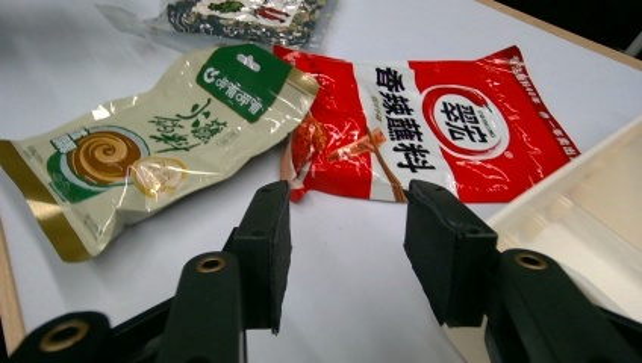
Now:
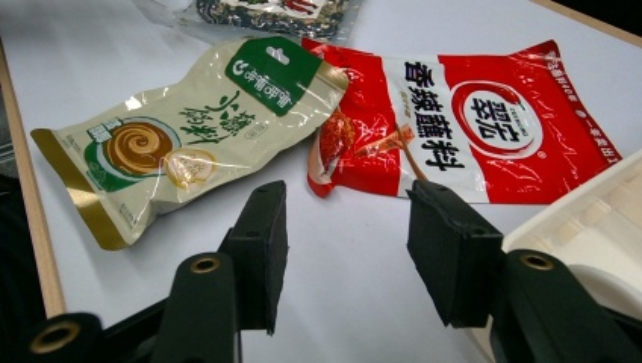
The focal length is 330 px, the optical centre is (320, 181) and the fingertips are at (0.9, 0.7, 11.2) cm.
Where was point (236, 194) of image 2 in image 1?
[208, 201]
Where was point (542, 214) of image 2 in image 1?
[507, 210]
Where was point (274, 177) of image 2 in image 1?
[247, 183]
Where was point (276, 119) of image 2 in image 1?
[248, 126]
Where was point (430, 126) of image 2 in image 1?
[401, 129]
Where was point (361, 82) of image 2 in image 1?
[332, 88]
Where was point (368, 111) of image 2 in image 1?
[340, 115]
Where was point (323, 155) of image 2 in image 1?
[294, 159]
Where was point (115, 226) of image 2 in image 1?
[79, 237]
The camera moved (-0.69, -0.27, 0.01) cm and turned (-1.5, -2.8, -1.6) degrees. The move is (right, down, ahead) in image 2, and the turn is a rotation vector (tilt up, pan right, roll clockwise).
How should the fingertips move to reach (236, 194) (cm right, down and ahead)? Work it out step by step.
Same point in image 1: (208, 201)
Lens distortion: small
Corrected for the turn = (208, 201) rotated by (1.5, 2.8, 1.6) degrees = (225, 189)
Shift in x = 225 - 236 = -11 px
Pixels from centre = 225 - 320 = -95 px
Depth = (focal length * move right - pixels from centre * move ahead) / shift = (330 * (-0.69) - (-95) * 0.01) / (-11) = (-227.7 - (-0.95)) / (-11) = -226.75 / (-11) = 20.6 cm
Right of the camera = (x - centre x) * depth / focal length = (236 - 320) * 20.6 / 330 = -5.2 cm
Down from the camera = (y - centre y) * depth / focal length = (194 - 181) * 20.6 / 330 = 0.8 cm
From the fingertips = (right, down, depth) - fingertips = (-5.2, 0.8, 20.6) - (0.9, 0.7, 11.2) = (-6.1, 0.1, 9.4) cm
Between the fingers? no
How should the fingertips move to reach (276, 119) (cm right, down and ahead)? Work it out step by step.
Same point in image 1: (248, 126)
Lens distortion: small
Corrected for the turn = (248, 126) rotated by (1.5, 2.8, 1.6) degrees = (266, 116)
Shift in x = 266 - 276 = -10 px
Pixels from centre = 266 - 320 = -54 px
Depth = (focal length * move right - pixels from centre * move ahead) / shift = (330 * (-0.69) - (-54) * 0.01) / (-10) = (-227.7 - (-0.54)) / (-10) = -227.16 / (-10) = 22.7 cm
Right of the camera = (x - centre x) * depth / focal length = (276 - 320) * 22.7 / 330 = -3.0 cm
Down from the camera = (y - centre y) * depth / focal length = (119 - 181) * 22.7 / 330 = -4.3 cm
From the fingertips = (right, down, depth) - fingertips = (-3.0, -4.3, 22.7) - (0.9, 0.7, 11.2) = (-3.9, -5.0, 11.5) cm
Between the fingers? no
